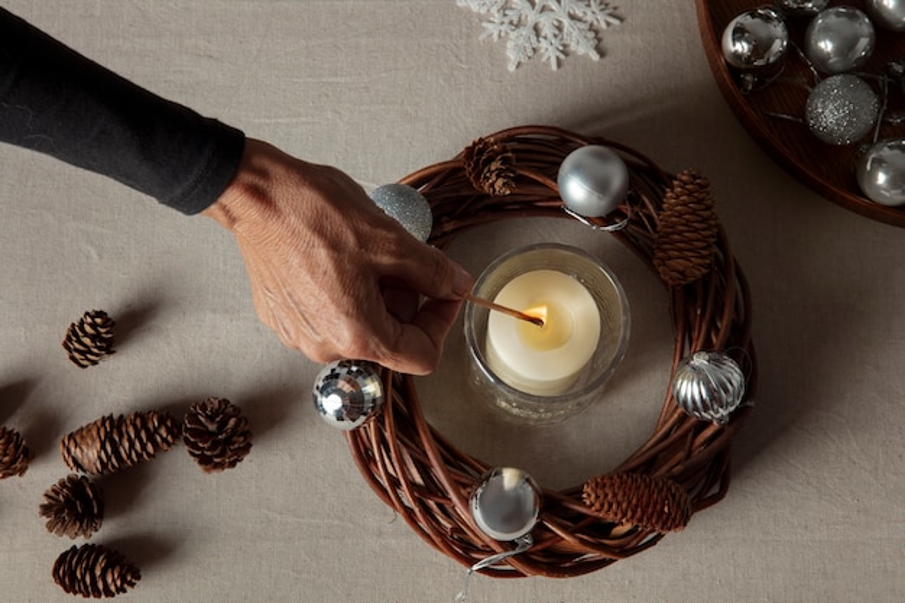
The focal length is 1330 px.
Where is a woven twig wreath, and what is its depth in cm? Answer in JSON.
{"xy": [675, 434], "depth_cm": 84.1}
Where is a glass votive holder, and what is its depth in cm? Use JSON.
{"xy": [584, 375], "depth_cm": 86.4}
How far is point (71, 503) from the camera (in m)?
0.875
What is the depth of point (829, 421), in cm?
89.3
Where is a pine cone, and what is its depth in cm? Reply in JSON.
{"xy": [119, 441], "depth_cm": 88.0}
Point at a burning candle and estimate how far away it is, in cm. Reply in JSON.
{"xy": [545, 341], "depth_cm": 83.5}
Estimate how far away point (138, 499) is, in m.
0.895
